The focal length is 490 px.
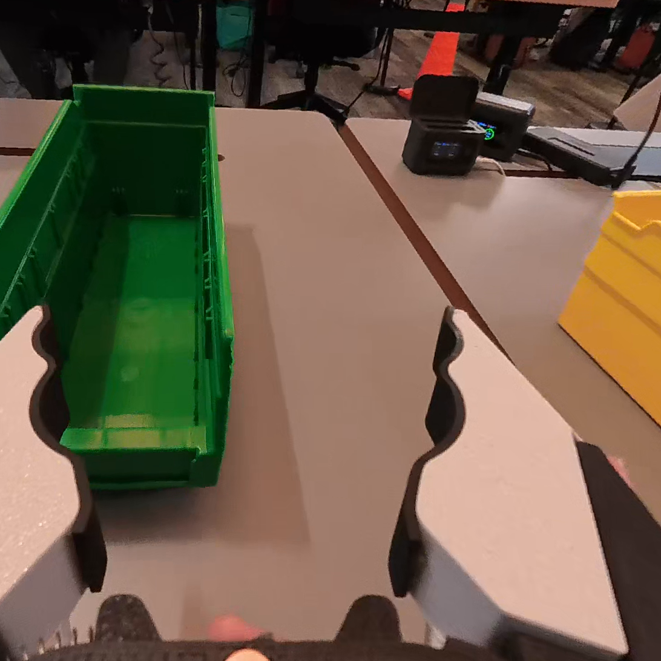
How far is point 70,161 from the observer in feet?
0.99

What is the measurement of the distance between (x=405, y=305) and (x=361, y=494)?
17.1cm

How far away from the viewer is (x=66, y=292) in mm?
278

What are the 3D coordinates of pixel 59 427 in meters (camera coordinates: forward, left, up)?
(0.096, 0.058, -0.021)

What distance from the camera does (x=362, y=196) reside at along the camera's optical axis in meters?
0.52

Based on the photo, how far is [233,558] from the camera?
211 mm

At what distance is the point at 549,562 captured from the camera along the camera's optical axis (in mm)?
70

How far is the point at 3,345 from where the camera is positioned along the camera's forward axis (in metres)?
0.10

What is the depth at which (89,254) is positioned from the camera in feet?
1.10

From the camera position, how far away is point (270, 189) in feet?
1.62

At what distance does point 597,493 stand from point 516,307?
0.35 m

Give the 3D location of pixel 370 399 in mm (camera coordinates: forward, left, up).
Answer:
(304, -21, -42)

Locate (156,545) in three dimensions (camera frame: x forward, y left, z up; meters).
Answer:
(0.207, 0.079, -0.097)

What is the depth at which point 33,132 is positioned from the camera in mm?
507
